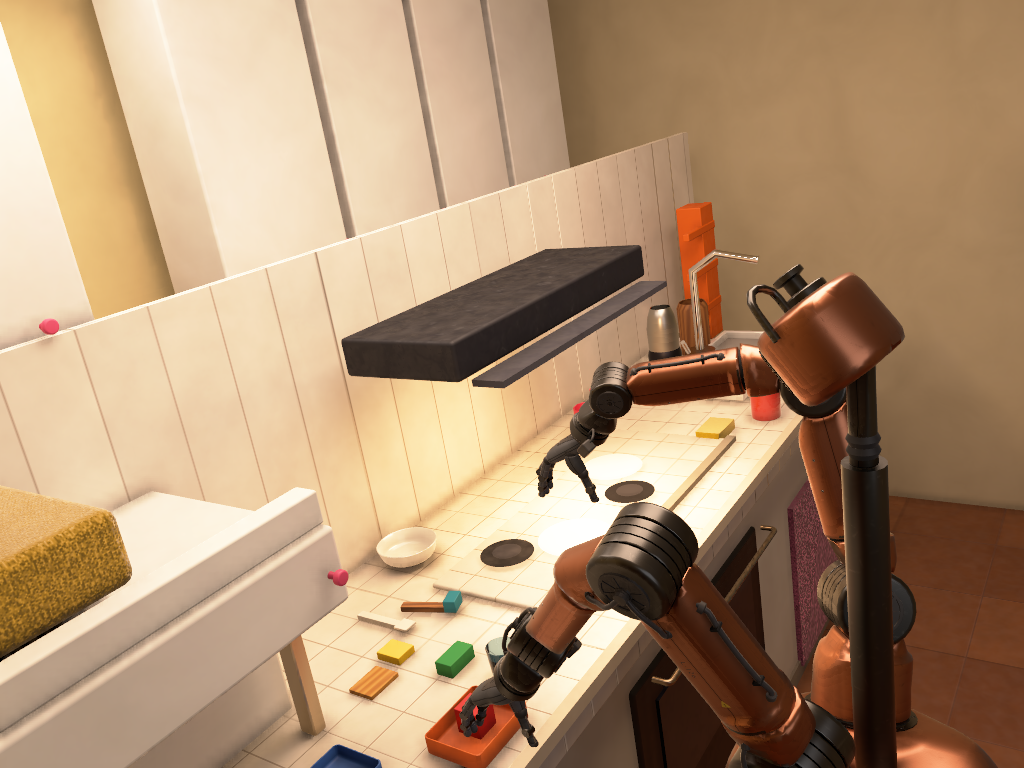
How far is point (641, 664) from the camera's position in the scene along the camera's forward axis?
1.959 m

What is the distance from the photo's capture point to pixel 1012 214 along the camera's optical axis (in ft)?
10.992

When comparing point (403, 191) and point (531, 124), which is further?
point (531, 124)

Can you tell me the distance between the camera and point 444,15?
10.243 feet

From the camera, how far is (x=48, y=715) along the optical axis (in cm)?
107.3

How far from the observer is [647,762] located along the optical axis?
1.981 metres

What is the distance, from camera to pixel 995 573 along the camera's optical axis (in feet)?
10.890

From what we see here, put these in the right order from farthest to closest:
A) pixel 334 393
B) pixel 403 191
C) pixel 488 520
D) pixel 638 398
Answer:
pixel 403 191
pixel 488 520
pixel 334 393
pixel 638 398

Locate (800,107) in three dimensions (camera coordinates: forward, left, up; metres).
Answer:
(3.634, -1.178, 1.129)

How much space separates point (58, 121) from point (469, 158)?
1.396m

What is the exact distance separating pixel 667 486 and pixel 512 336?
0.651 meters

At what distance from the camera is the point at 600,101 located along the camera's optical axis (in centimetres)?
410.7

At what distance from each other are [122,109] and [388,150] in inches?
31.72

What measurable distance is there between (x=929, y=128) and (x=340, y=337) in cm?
253.7

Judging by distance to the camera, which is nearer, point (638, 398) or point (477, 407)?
point (638, 398)

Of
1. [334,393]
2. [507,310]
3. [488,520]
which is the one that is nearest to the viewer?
[507,310]

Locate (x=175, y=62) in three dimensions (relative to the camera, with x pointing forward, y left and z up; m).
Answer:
(2.264, 0.856, 0.818)

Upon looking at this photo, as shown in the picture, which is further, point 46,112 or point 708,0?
point 708,0

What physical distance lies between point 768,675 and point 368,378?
1.431 meters

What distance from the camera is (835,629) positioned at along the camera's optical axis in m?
1.316

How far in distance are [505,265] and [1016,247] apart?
207.5cm

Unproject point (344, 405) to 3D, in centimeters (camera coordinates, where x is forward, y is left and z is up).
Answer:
(213.2, 40.1, -5.2)

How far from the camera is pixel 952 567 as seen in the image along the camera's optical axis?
11.152ft
